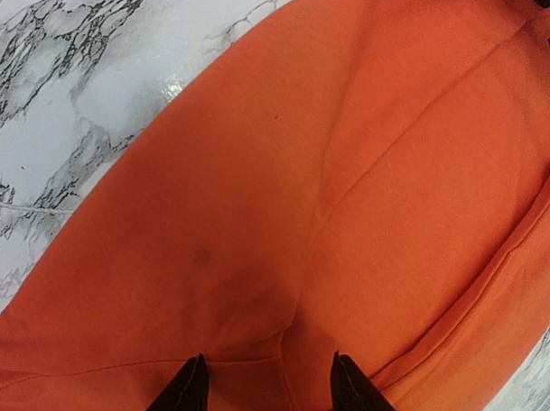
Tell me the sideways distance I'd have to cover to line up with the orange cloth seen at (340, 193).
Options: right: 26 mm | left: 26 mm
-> right: 26 mm
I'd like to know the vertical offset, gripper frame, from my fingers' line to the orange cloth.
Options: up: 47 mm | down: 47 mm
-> up: 47 mm
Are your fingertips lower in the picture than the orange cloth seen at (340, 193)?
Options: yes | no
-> yes
